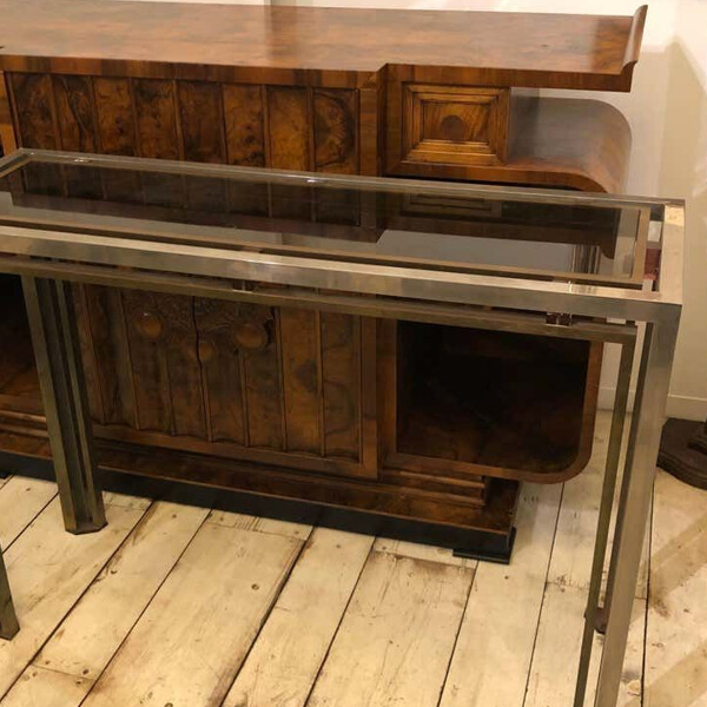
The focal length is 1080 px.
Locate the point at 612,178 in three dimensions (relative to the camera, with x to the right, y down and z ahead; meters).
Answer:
(0.50, -0.34, 2.12)

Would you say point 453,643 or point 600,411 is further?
point 600,411

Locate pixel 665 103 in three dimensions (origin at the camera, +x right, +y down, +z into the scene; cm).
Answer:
(75, -60, 266)

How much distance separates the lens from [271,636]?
2.27m

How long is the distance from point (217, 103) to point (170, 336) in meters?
0.56

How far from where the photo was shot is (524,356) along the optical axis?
283 cm

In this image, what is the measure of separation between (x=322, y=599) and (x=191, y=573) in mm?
316

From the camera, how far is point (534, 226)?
1.88 metres

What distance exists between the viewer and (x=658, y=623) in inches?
91.0

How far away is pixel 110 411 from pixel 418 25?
1.15m

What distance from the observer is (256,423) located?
251 cm

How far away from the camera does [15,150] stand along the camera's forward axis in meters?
2.27

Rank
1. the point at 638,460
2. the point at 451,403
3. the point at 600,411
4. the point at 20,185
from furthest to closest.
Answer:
the point at 600,411 → the point at 451,403 → the point at 20,185 → the point at 638,460

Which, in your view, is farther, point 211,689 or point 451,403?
point 451,403

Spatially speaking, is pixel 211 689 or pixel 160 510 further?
pixel 160 510

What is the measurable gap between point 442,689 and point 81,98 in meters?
1.41

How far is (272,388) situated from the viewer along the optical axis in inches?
96.5

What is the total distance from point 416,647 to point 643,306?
39.5 inches

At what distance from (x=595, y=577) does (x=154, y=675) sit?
91 cm

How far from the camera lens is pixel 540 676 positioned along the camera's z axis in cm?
217

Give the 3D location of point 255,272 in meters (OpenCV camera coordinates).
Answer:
(-0.16, -0.13, 1.73)

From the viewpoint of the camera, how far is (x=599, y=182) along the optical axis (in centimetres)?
206

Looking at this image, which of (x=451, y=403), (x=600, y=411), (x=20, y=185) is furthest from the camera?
(x=600, y=411)
